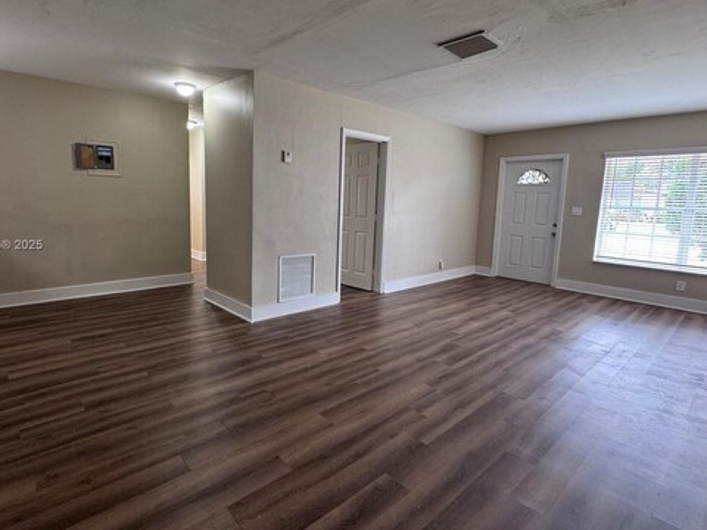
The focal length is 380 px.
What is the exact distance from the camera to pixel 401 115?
533 centimetres

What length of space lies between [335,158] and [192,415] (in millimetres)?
3218

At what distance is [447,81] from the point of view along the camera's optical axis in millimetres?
3936

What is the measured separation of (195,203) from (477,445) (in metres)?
7.09

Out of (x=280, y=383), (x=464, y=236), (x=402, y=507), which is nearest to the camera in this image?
(x=402, y=507)

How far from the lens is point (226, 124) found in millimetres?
4102

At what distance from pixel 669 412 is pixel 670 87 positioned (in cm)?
334

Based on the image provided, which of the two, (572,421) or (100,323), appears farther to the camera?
(100,323)

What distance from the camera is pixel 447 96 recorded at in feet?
14.7

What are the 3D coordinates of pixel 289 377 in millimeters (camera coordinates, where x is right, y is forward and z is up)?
(-491, 2856, -827)

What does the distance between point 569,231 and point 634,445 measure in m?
4.50

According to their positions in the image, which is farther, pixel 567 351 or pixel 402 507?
pixel 567 351

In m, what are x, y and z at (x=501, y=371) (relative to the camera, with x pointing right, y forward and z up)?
(1.15, 3.17, -0.83)

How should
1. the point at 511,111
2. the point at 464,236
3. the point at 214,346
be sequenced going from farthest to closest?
the point at 464,236, the point at 511,111, the point at 214,346

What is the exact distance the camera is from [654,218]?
18.2ft

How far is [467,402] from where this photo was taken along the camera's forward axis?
8.75ft

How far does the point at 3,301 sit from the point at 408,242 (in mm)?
5109

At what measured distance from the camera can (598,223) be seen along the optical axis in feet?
19.4

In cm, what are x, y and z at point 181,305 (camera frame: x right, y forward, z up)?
(-208, 446, -47)

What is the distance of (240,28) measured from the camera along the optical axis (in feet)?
8.80

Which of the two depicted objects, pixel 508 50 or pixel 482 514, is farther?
pixel 508 50

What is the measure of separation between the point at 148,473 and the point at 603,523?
2039mm

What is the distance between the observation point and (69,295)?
444 centimetres
